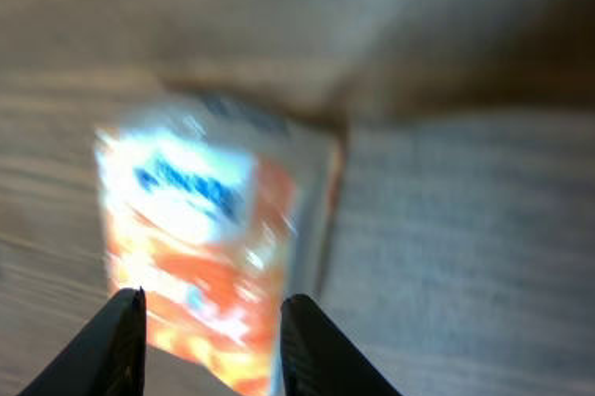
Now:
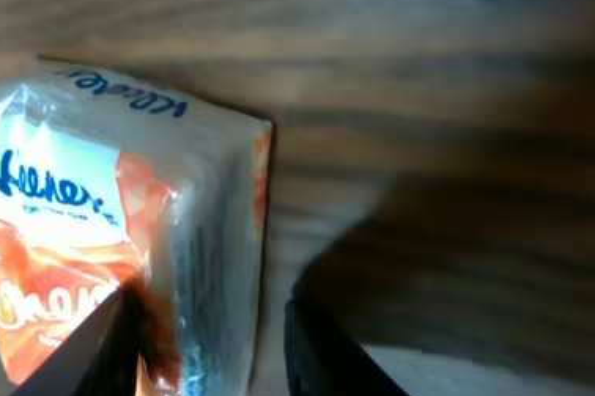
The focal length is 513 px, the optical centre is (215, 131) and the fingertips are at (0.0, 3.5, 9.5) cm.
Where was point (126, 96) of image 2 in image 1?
[250, 121]
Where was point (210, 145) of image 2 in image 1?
[311, 157]
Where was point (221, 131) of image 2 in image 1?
[309, 145]
